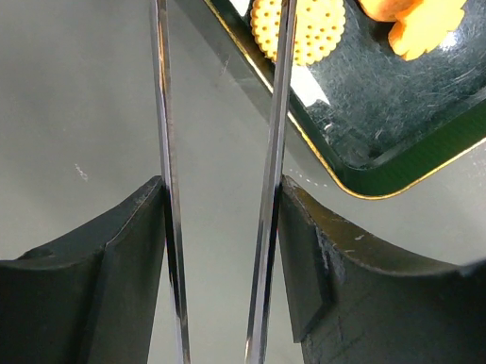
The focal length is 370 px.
Q: Which side of centre would the scalloped orange flower cookie located at (x=435, y=14) appear on in a copy of this photo wrongly mirrored left-to-right twice, right or left?
a: left
b: right
A: b
Q: Counting everything to the gripper's left as seen by the camera, is the scalloped orange flower cookie located at (x=435, y=14) one of the things counted?
a: no
b: yes
A: a
